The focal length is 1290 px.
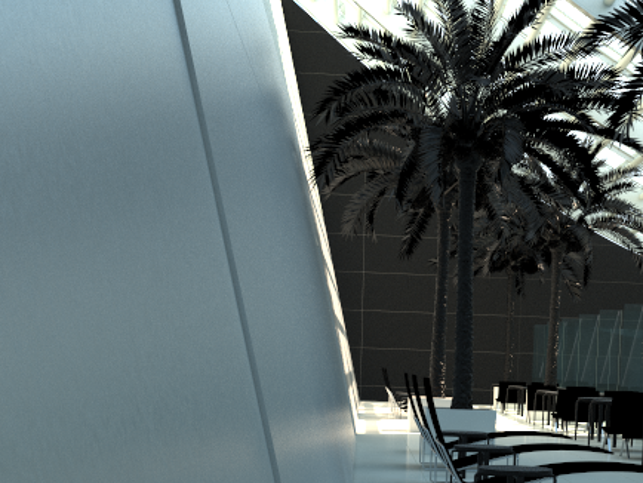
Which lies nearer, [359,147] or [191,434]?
[191,434]

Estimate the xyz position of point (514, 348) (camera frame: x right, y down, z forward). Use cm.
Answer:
(641, 347, 4314)

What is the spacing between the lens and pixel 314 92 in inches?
1736

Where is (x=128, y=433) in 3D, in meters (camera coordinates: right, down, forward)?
(-0.30, 0.29, 2.00)

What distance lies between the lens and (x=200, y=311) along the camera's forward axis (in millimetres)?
3318

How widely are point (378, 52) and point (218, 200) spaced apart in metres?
13.6

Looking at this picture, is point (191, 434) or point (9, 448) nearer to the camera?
point (9, 448)

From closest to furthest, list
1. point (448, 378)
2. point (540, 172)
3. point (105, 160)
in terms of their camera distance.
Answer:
point (105, 160)
point (540, 172)
point (448, 378)

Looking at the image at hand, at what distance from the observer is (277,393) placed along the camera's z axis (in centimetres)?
514

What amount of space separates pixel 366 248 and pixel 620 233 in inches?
509

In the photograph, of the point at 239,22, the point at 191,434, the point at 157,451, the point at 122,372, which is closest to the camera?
the point at 122,372

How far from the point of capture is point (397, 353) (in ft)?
142

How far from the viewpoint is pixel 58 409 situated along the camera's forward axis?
160 centimetres

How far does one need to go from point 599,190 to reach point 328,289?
6305mm

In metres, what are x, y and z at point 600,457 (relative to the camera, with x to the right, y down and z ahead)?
(4.06, 3.06, 18.50)

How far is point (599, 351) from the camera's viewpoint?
29.3m

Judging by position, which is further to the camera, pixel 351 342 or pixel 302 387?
pixel 351 342

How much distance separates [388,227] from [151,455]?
1636 inches

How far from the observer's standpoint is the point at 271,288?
246 inches

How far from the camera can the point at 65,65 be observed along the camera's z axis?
2226 mm

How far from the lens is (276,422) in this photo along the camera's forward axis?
4729 mm

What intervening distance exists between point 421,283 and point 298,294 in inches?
1351

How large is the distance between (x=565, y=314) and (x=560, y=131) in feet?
83.2
